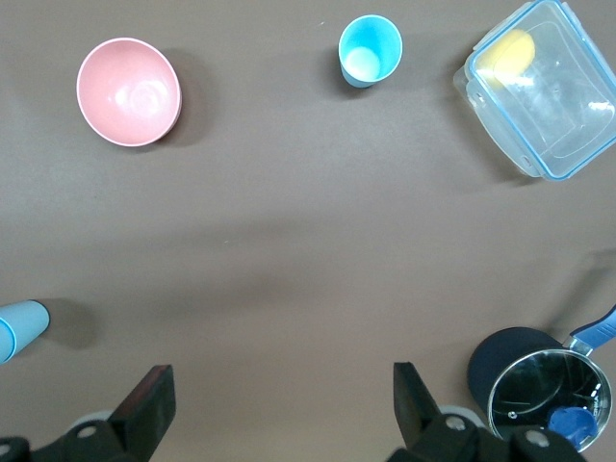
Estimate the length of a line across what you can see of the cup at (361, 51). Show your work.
Actual size ≈ 8.1 cm
Edge pixels: (339, 51), (401, 51)
Size in pixels = 401 - 339 = 62 px
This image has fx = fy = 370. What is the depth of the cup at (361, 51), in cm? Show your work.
Distance from the camera = focal length × actual size / size in pixels = 370 × 8.1 / 62 = 48.3 cm
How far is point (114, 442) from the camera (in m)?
0.099
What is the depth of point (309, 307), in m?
0.581
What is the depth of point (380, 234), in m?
0.560
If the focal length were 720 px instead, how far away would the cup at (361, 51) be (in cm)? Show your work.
Distance from the camera = focal length × actual size / size in pixels = 720 × 8.1 / 62 = 94.1 cm
